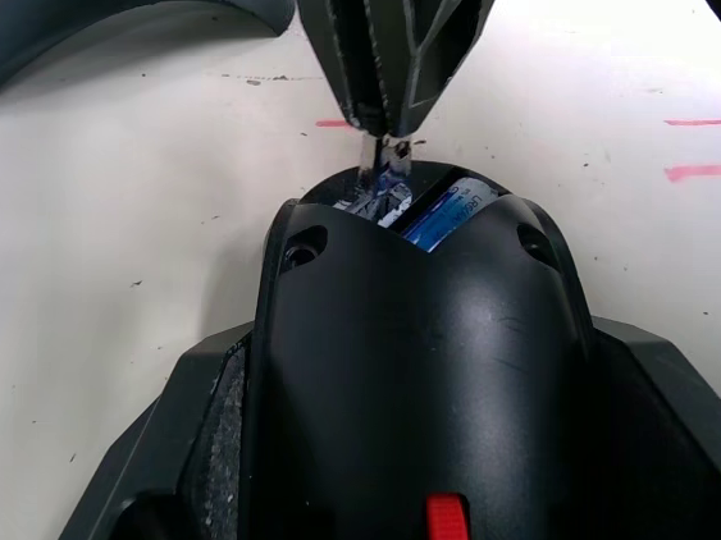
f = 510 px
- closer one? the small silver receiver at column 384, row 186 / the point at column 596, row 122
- Looks like the small silver receiver at column 384, row 186.
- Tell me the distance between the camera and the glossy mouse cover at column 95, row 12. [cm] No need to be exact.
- About 14cm from the camera.
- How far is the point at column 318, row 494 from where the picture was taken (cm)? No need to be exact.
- I'd say 7cm.
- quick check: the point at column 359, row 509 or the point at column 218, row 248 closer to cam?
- The point at column 359, row 509, by the look of it.
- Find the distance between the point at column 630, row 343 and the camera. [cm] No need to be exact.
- 7cm, roughly.
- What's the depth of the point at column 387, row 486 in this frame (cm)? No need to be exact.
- It's about 7cm away.
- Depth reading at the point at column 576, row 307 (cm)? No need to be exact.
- It's 9cm away.
